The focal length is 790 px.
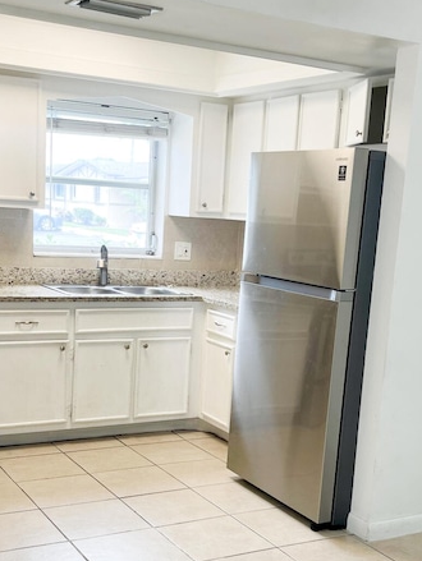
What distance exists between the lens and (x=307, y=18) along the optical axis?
9.58 ft

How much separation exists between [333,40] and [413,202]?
28.3 inches

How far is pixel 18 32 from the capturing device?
4.36 m

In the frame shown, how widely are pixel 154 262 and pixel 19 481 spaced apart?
1.93 meters

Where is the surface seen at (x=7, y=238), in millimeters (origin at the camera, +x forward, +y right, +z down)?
(4817, -1229, -249)

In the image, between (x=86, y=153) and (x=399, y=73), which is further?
(x=86, y=153)

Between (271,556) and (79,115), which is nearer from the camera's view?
(271,556)

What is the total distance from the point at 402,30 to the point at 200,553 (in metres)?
2.21

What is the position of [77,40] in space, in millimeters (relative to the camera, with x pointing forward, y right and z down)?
(4520, -737, -1312)

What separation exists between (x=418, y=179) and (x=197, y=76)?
2.02 metres

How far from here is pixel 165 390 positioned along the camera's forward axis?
477cm

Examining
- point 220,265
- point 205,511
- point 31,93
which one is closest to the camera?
point 205,511

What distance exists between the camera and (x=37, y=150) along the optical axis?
15.0 feet

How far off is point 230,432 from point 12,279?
1.74m

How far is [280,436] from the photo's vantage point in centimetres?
366

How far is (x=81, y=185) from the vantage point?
5170mm

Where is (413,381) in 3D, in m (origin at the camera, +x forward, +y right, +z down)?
(3.46, 0.89, 0.44)

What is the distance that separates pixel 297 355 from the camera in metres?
3.56

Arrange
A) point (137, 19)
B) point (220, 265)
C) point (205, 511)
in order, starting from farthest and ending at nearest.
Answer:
point (220, 265) → point (205, 511) → point (137, 19)

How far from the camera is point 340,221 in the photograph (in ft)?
11.0

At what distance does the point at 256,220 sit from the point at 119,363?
1.31m

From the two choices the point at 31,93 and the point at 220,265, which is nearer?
the point at 31,93

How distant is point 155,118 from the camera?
5327 mm
